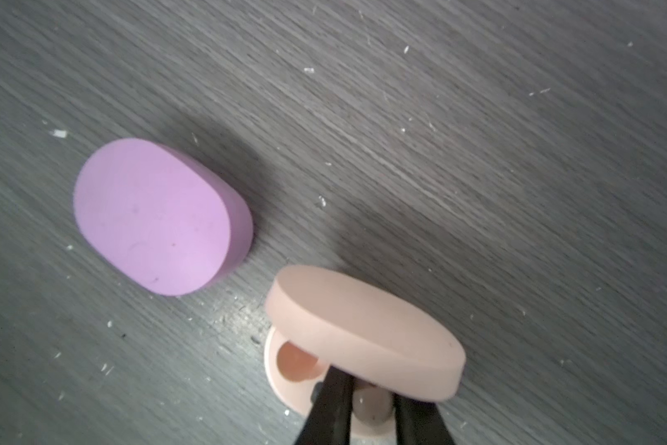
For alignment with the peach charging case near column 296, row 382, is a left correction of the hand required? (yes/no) yes
